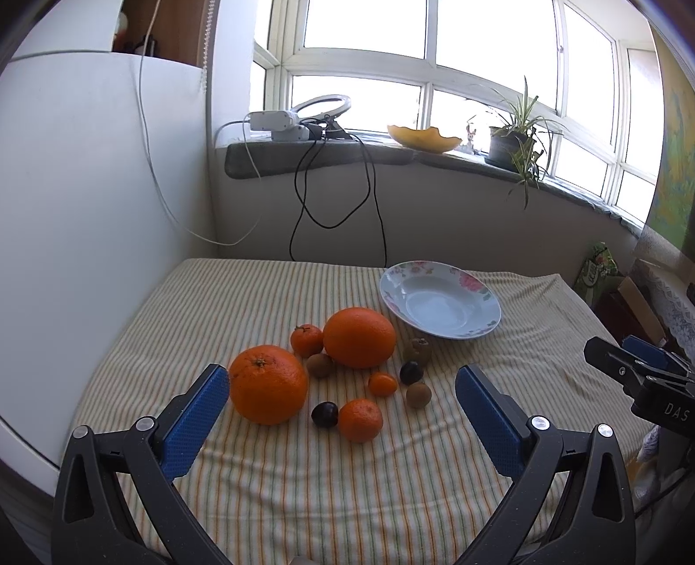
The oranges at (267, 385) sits 199 mm from the camera.
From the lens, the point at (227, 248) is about 630 mm away.
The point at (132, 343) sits 266 mm from the camera.
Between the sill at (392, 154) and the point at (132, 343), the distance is 586 mm.
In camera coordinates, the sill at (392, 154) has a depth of 533 mm.
